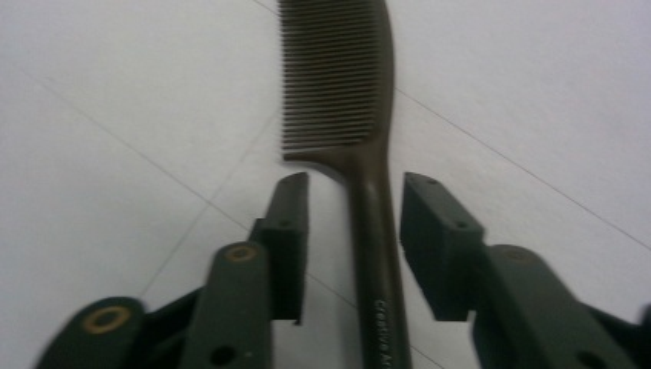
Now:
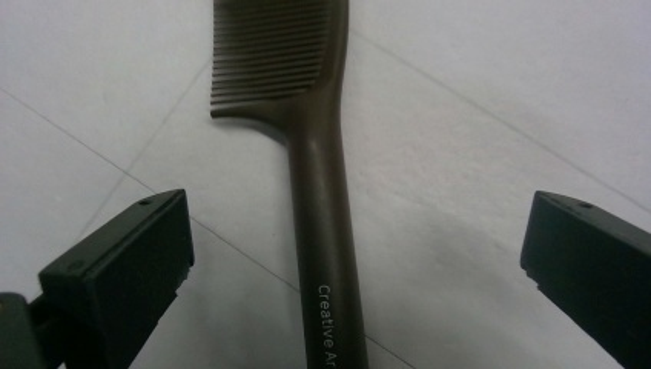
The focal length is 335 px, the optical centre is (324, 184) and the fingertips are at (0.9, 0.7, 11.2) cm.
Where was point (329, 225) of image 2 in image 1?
[382, 252]
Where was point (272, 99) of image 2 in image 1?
[333, 146]
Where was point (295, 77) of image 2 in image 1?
[352, 129]
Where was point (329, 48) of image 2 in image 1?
[380, 106]
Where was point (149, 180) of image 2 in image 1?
[228, 210]
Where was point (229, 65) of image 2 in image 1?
[296, 116]
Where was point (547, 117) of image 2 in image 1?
[556, 164]
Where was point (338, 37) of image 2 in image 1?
[387, 97]
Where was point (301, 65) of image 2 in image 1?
[357, 119]
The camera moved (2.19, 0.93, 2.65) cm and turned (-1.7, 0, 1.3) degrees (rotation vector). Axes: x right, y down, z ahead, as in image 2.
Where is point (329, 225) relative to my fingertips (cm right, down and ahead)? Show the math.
Match in image 1: (382, 252)
Lens distortion: small
With the camera's turn undone = (382, 252) rotated by (1.7, 0, -1.3) degrees = (383, 240)
Disparity in x = 383 − 329 = 54 px
Pixels from centre = 383 − 324 = 59 px
Depth = (focal length × move right − pixels from centre × move ahead) ÷ disparity = (335 × 2.19 − 59 × 2.65) ÷ 54 = (733.65 − 156.35) ÷ 54 = 577.3 ÷ 54 = 10.7 cm
Right of the camera = (x − centre x) × depth ÷ focal length = (329 − 324) × 10.7 ÷ 335 = 0.2 cm
Down from the camera = (y − centre y) × depth ÷ focal length = (225 − 184) × 10.7 ÷ 335 = 1.3 cm
From the fingertips = (right, down, depth) − fingertips = (0.2, 1.3, 10.7) − (0.9, 0.7, 11.2) = (-0.7, 0.6, -0.5) cm
Would closing now pinch that exact spot? yes
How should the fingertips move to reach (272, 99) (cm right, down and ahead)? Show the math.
Match in image 1: (333, 146)
Lens distortion: small
With the camera's turn undone = (333, 146) rotated by (1.7, 0, -1.3) degrees = (332, 136)
Disparity in x = 332 − 272 = 60 px
Pixels from centre = 332 − 324 = 8 px
Depth = (focal length × move right − pixels from centre × move ahead) ÷ disparity = (335 × 2.19 − 8 × 2.65) ÷ 60 = (733.65 − 21.2) ÷ 60 = 712.45 ÷ 60 = 11.9 cm
Right of the camera = (x − centre x) × depth ÷ focal length = (272 − 324) × 11.9 ÷ 335 = -1.8 cm
Down from the camera = (y − centre y) × depth ÷ focal length = (99 − 184) × 11.9 ÷ 335 = -3.0 cm
From the fingertips = (right, down, depth) − fingertips = (-1.8, -3.0, 11.9) − (0.9, 0.7, 11.2) = (-2.7, -3.7, 0.7) cm
Would closing now pinch that exact spot? no
